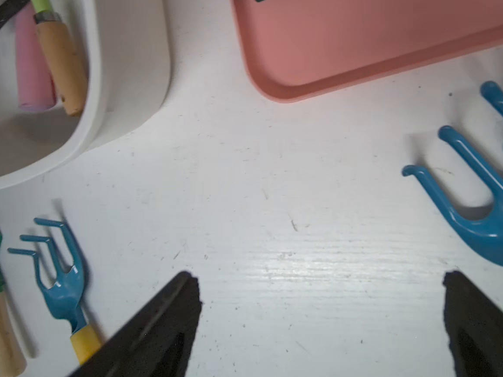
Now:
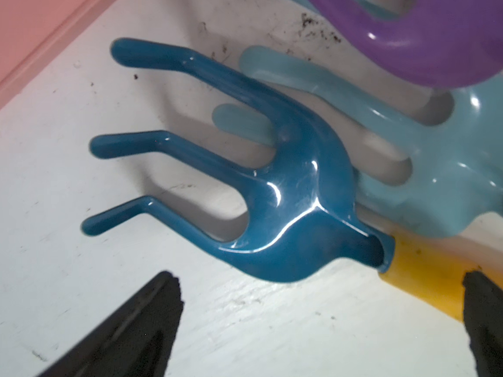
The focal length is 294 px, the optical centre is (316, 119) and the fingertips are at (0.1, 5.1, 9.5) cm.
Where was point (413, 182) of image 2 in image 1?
out of view
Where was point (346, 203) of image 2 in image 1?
out of view
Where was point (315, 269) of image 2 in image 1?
out of view
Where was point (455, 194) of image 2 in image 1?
out of view
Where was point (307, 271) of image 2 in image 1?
out of view
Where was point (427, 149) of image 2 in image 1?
out of view
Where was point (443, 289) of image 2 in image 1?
out of view
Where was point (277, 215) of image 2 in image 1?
out of view
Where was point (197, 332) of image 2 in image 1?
[403, 265]
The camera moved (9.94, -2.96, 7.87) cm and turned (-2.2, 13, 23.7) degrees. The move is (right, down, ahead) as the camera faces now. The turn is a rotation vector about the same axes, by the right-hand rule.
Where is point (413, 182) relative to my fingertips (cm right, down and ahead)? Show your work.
Match in image 1: out of view, so can't triangulate
Depth by eye ≈ 11.2 cm
Right of the camera = (x - centre x) · depth / focal length = (413 - 316) · 11.2 / 294 = 3.7 cm
Down from the camera = (y - centre y) · depth / focal length = (182 - 119) · 11.2 / 294 = 2.4 cm
Offset = (right, down, depth) - fingertips = (3.7, 2.4, 11.2) - (0.1, 5.1, 9.5) = (3.6, -2.7, 1.7) cm
Is that point where the fingertips would close? no
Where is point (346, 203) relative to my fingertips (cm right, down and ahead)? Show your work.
Match in image 1: out of view, so can't triangulate
Depth by eye ≈ 11.1 cm
Right of the camera ≈ 1.2 cm
Down from the camera ≈ 3.0 cm
Offset = (right, down, depth) - fingertips = (1.2, 3.0, 11.1) - (0.1, 5.1, 9.5) = (1.1, -2.1, 1.6) cm
Is that point where the fingertips would close? no
